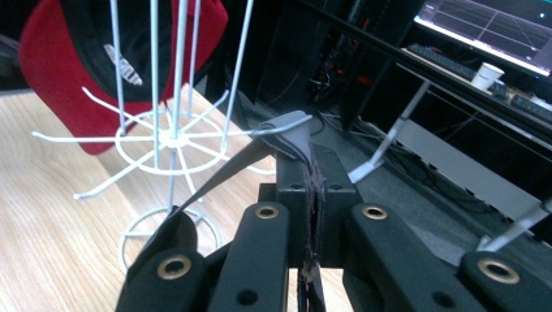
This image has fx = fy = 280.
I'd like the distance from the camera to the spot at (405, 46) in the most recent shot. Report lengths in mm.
1441 millimeters

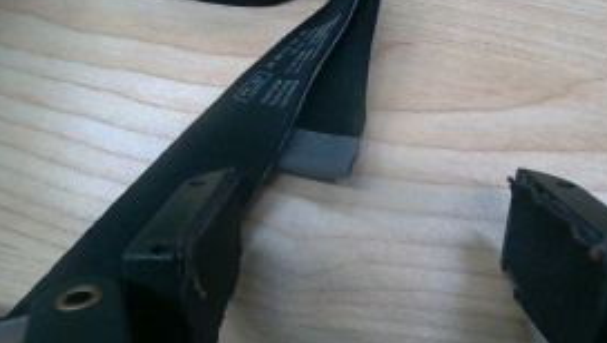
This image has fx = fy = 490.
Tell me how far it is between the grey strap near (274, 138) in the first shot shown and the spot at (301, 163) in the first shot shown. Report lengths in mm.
16 millimeters

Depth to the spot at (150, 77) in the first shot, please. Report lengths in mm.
353 millimeters

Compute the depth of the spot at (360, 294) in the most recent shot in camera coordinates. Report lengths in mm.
105 millimeters

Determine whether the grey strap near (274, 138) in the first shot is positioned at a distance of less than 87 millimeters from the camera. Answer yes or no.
no

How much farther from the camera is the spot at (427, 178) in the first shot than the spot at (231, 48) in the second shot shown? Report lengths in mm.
1753 millimeters

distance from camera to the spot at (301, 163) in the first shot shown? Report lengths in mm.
100 millimeters

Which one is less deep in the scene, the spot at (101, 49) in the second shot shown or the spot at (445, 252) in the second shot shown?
the spot at (445, 252) in the second shot shown

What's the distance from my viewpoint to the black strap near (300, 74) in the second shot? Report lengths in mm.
130 millimeters

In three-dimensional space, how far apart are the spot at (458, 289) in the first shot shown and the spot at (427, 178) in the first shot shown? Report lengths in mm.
2103 millimeters

